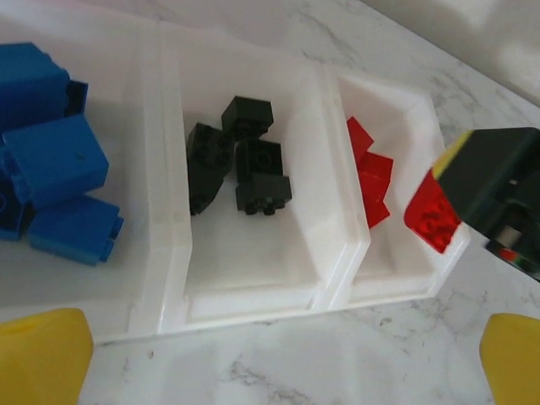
Behind point (176, 350), at a greater camera distance, sits point (232, 251), by 4.0 cm.
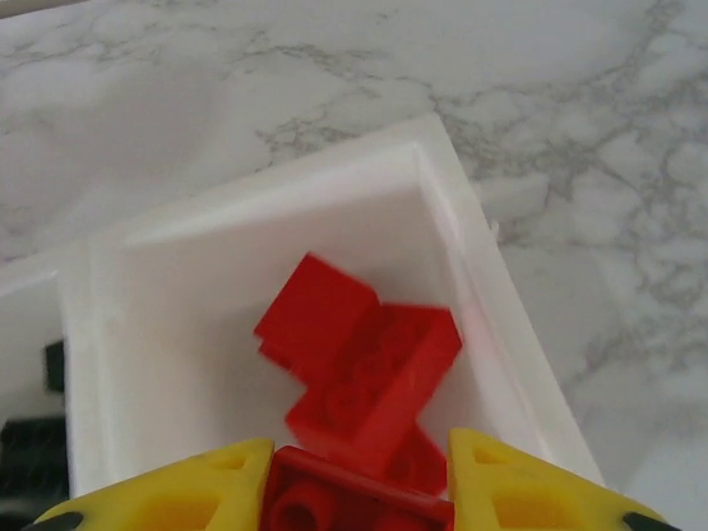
Behind point (431, 221), at a greater camera distance, sits point (273, 387), by 4.4 cm.
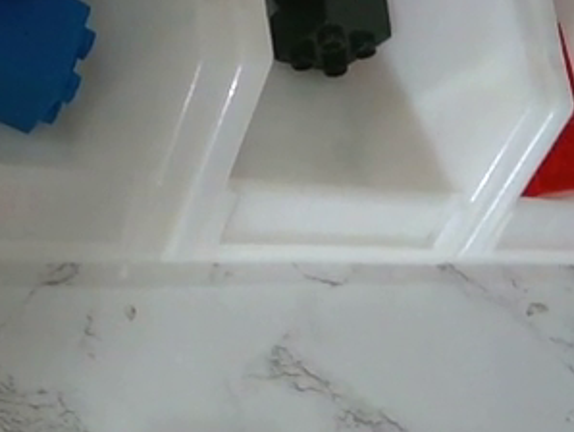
Behind point (78, 311), at a greater camera distance, sits point (494, 14), by 4.0 cm.
